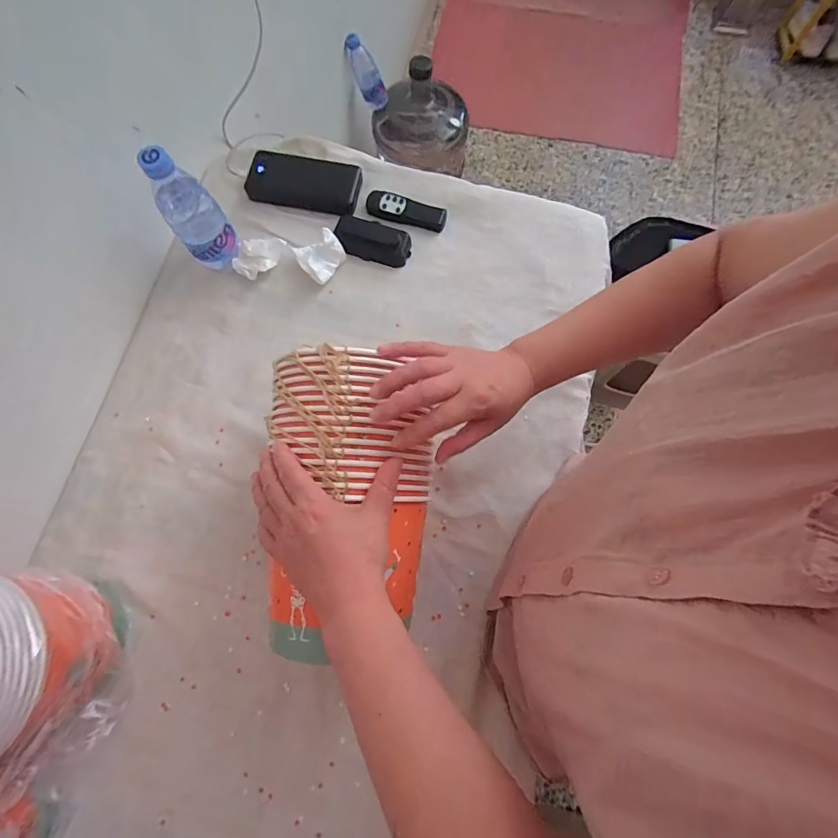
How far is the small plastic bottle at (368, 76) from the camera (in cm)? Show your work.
Edge pixels: (349, 33), (379, 109)
True span parallel to the image plane: about 20.4 cm
Span in the image = sqrt((379 - 349)^2 + (109 - 33)^2) = 82 px
Focal length: about 440 px
Distance = focal length * true span / span in the image = 440 * 20.4 / 82 = 109.5 cm
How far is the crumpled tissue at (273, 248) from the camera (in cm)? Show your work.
Edge pixels: (233, 269), (344, 253)
True span parallel to the image plane: about 15.1 cm
Span in the image = sqrt((344 - 233)^2 + (269 - 253)^2) = 112 px
Distance = focal length * true span / span in the image = 440 * 15.1 / 112 = 59.3 cm
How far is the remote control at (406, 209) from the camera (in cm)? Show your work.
Edge pixels: (366, 200), (446, 221)
True span parallel to the image plane: about 11.8 cm
Span in the image = sqrt((446 - 366)^2 + (221 - 200)^2) = 83 px
Distance = focal length * true span / span in the image = 440 * 11.8 / 83 = 62.6 cm
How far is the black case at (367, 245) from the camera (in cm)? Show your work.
Edge pixels: (333, 232), (411, 252)
True span parallel to the image plane: about 11.0 cm
Span in the image = sqrt((411 - 333)^2 + (252 - 232)^2) = 81 px
Distance = focal length * true span / span in the image = 440 * 11.0 / 81 = 59.8 cm
